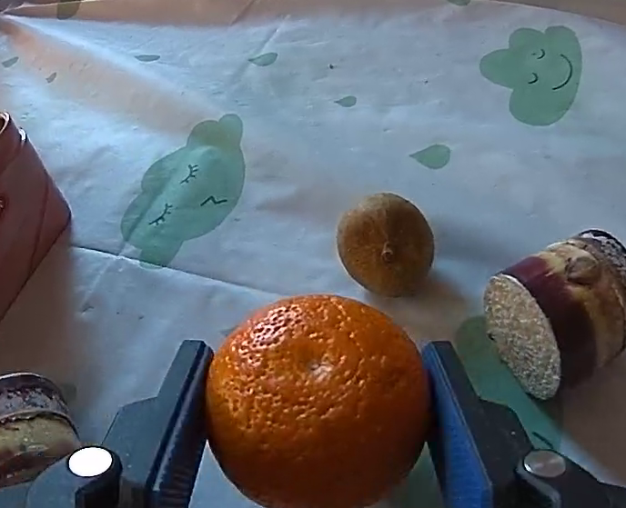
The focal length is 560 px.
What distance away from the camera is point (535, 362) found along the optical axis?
0.122 m

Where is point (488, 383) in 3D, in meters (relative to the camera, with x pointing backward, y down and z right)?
(-0.136, 0.034, 0.045)

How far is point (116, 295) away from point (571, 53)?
8.20 inches

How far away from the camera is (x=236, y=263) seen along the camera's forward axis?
0.176 meters

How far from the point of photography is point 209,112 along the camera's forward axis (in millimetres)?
226

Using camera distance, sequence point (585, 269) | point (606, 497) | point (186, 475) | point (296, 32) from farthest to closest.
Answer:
point (296, 32) > point (585, 269) > point (186, 475) > point (606, 497)

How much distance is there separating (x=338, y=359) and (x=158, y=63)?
8.37 inches

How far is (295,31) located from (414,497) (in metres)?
0.222

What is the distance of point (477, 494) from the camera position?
0.246ft

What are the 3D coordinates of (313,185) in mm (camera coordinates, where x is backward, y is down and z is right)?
(-192, -24, 0)

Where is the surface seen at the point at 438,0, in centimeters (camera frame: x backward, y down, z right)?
(-25.6, -12.7, 6.4)

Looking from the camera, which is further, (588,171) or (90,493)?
(588,171)

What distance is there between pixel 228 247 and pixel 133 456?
104mm

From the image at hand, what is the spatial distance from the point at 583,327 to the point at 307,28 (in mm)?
209

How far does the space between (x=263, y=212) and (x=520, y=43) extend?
0.465 feet

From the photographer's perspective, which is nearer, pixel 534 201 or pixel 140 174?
pixel 534 201

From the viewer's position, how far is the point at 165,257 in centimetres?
18.2

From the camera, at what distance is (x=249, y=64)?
0.821 ft

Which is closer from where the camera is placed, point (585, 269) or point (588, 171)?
point (585, 269)

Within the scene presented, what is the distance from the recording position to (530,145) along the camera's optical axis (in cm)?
18.7

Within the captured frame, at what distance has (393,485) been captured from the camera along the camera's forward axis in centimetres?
9.8

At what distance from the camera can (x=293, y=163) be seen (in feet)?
0.658

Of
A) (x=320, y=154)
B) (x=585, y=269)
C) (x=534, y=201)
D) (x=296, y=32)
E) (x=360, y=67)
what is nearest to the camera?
(x=585, y=269)
